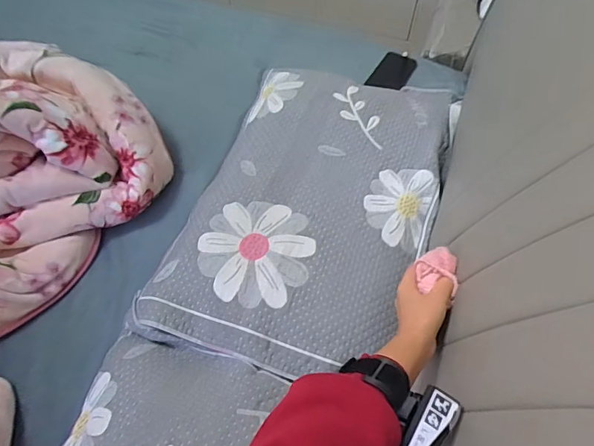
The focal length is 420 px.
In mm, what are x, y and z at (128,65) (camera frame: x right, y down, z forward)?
(-426, -398, 1072)

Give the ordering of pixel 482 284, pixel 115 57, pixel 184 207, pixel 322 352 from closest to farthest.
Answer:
pixel 482 284
pixel 322 352
pixel 184 207
pixel 115 57

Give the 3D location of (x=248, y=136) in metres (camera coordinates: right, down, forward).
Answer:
(-0.096, -0.171, 0.842)

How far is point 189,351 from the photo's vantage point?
25.10 inches

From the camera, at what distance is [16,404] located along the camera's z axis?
2.121 ft

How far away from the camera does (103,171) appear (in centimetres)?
78.9

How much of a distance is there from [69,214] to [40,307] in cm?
17.1

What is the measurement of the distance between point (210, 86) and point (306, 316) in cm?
62.8

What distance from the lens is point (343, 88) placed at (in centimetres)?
84.8

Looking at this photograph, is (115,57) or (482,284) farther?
(115,57)

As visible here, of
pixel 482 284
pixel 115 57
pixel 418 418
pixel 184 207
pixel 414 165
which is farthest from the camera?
pixel 115 57

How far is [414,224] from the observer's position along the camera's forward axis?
0.70 meters

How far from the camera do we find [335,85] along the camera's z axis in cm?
85.5

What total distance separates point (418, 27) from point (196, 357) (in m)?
1.53

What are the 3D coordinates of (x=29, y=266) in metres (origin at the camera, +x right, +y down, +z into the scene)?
(-0.467, 0.076, 0.741)

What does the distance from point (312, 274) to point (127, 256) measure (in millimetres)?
370

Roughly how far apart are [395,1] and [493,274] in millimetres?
1665

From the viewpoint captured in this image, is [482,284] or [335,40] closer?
[482,284]

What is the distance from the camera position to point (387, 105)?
82.8 cm

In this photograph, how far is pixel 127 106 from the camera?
32.23 inches

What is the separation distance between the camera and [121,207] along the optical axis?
0.79 metres

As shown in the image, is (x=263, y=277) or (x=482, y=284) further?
(x=263, y=277)

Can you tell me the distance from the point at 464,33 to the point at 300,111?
0.61 m
